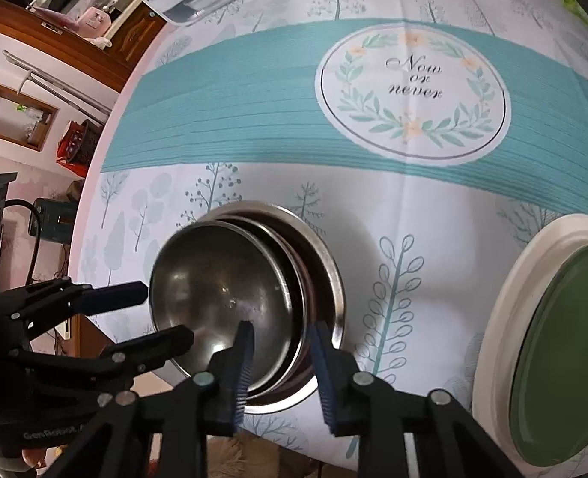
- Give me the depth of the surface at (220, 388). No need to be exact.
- Its depth is about 0.07 m.
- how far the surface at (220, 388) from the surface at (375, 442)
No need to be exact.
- My estimate is 0.05 m.
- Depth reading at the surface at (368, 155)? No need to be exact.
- I'd say 0.21 m.
